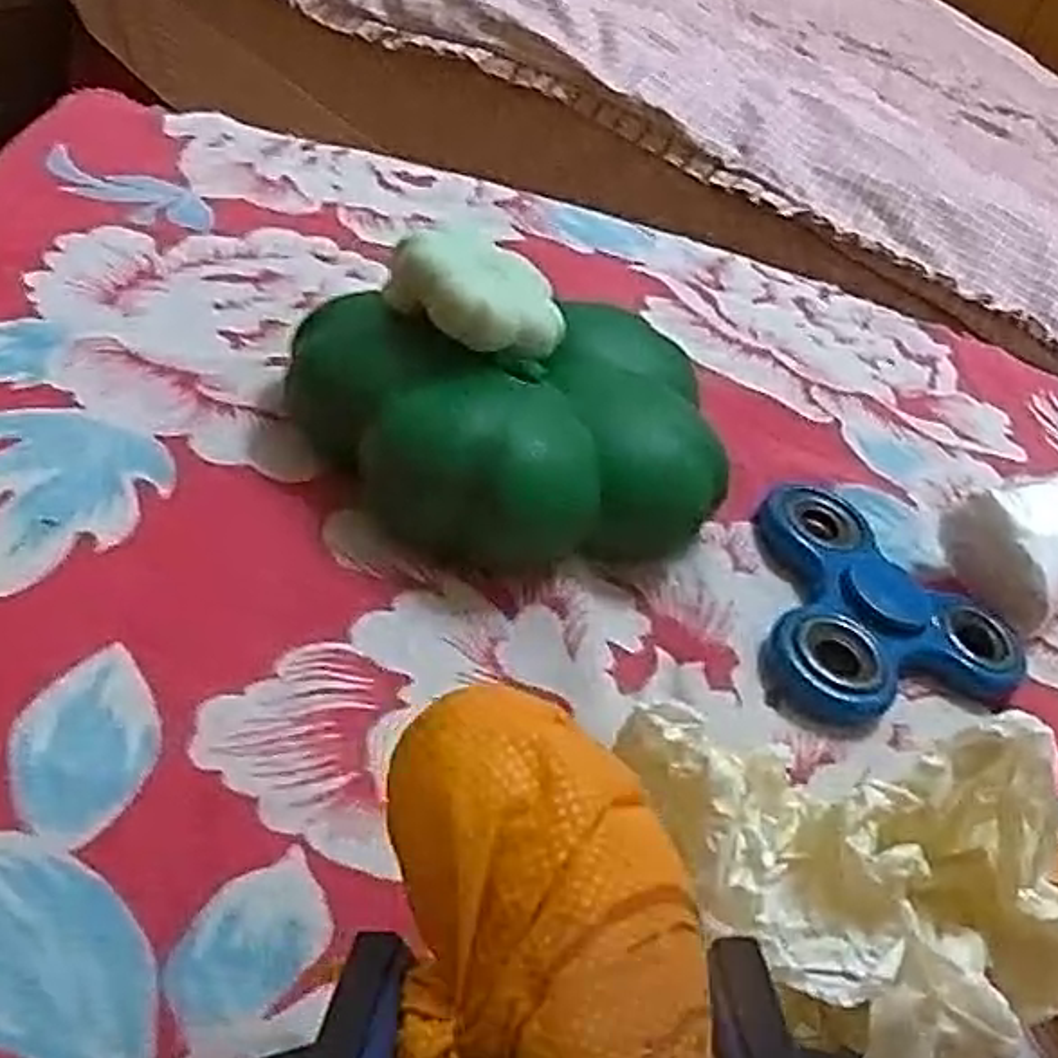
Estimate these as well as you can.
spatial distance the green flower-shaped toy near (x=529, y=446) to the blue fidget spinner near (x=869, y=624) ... 0.084m.
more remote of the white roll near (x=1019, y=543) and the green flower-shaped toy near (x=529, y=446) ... The white roll.
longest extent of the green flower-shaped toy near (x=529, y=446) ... 0.092m.
